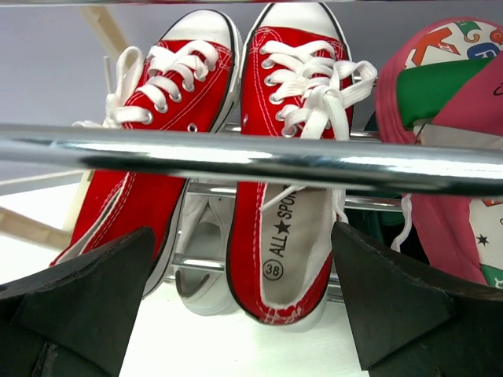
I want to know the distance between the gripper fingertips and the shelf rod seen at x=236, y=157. About 0.085 m.
